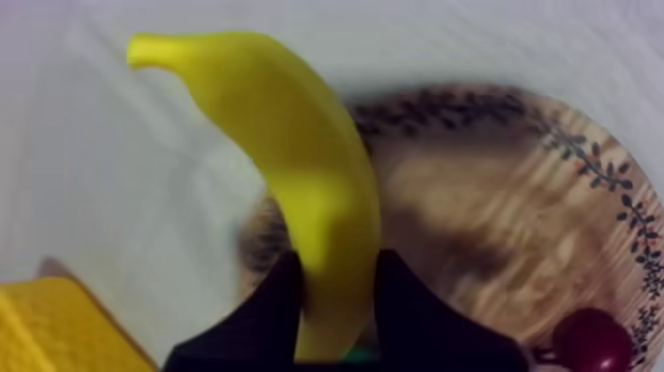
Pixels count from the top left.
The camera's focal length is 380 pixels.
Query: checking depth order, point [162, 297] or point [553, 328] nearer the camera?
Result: point [553, 328]
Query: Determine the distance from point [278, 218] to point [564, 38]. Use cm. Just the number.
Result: 22.7
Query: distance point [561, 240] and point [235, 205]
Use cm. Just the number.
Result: 22.7
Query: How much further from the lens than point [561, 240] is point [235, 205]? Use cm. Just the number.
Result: 6.1
